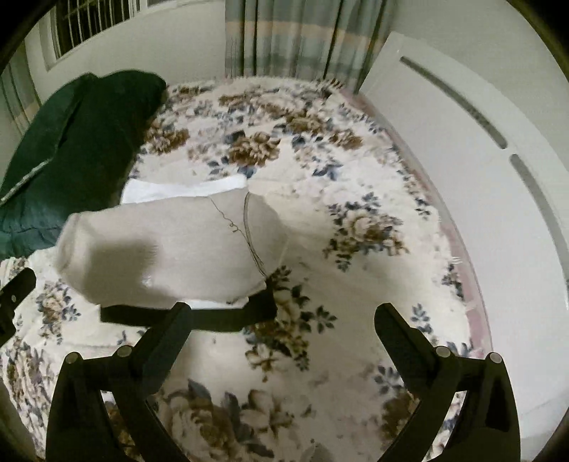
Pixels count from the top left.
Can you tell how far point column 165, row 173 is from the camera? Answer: Point column 165, row 173 is at a depth of 52.9 cm.
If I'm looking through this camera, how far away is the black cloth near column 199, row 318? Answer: Seen from the camera, the black cloth near column 199, row 318 lies at a depth of 29.4 cm.
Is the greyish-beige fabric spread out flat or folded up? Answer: Folded up
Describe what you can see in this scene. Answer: A small pile of folded fabric, with a greyish-beige piece on top of white and black layers, lies on a cream sheet with a brown and dark floral print. A dark green cushion-like item sits at the upper left, curtains hang at the back, and a white panel stands on the right. Black gripper fingers reach in from the bottom edge.
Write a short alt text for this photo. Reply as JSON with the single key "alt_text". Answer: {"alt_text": "Black gripper fingers in front of a stack of fabric on a floral sheet, with a dark green cushion-like item behind"}
